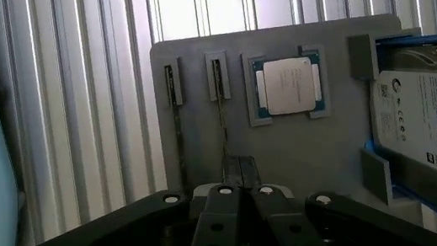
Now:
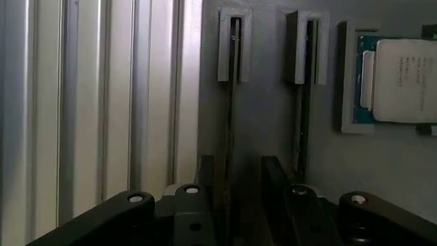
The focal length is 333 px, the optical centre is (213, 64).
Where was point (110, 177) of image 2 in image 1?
[109, 179]
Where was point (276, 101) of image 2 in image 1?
[208, 112]
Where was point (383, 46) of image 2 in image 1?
[267, 66]
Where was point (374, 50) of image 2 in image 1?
[262, 70]
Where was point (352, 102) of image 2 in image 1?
[255, 105]
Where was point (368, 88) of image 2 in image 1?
[262, 94]
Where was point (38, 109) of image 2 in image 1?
[54, 142]
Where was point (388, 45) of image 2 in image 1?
[271, 65]
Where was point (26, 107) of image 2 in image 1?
[46, 142]
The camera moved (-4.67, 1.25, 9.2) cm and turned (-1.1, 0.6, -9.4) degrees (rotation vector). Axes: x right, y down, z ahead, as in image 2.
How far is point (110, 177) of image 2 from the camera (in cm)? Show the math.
In image 1: (109, 179)
Lens distortion: small
Corrected for the turn = (109, 179) rotated by (1.1, -0.6, 9.4) degrees = (89, 154)
Parallax in y = 154 − 177 = -23 px
Pixels from centre = 154 − 64 = 90 px
Depth = (focal length × move down − pixels from centre × move ahead) ÷ parallax = (333 × 1.25 − 90 × 9.2) ÷ (-23) = (416.25 − 828) ÷ (-23) = -411.75 ÷ (-23) = 17.9 cm
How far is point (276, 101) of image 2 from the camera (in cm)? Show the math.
In image 1: (208, 112)
Lens distortion: small
Corrected for the turn = (208, 112) rotated by (1.1, -0.6, 9.4) degrees = (197, 104)
Parallax in x = 197 − 276 = -79 px
Pixels from centre = 197 − 213 = -16 px
Depth = (focal length × move right − pixels from centre × move ahead) ÷ parallax = (333 × (-4.67) − (-16) × 9.2) ÷ (-79) = (-1555.11 − (-147.2)) ÷ (-79) = -1407.91 ÷ (-79) = 17.8 cm
